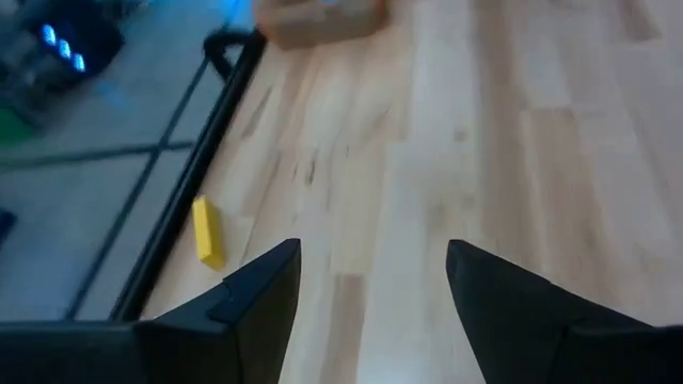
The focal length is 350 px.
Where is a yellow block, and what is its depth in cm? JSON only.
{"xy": [205, 212], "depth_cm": 36.8}
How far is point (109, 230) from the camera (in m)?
1.851
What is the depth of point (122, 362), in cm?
3.5
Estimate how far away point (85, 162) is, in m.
2.316
